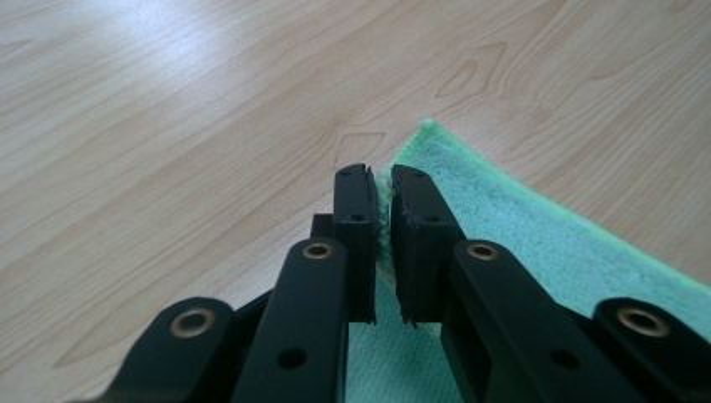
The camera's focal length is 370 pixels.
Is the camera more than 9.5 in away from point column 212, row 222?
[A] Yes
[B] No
[B] No
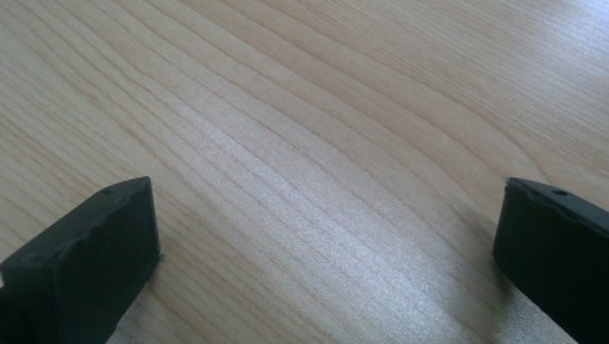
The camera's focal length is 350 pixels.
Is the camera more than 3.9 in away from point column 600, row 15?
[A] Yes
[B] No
[A] Yes
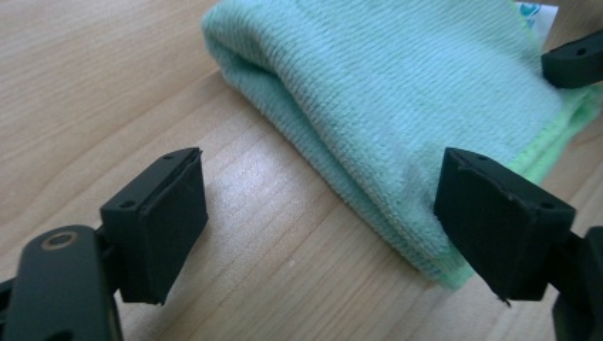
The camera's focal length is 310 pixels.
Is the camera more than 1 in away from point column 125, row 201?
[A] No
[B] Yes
[B] Yes
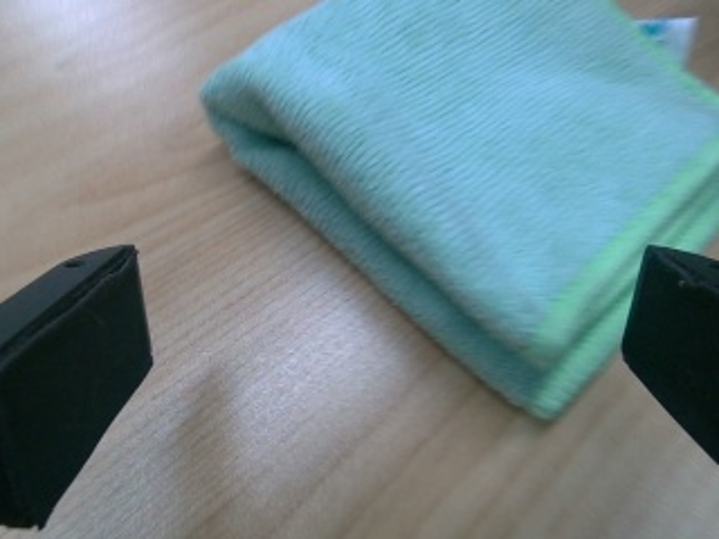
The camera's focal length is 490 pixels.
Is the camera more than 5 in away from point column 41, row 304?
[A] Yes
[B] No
[B] No
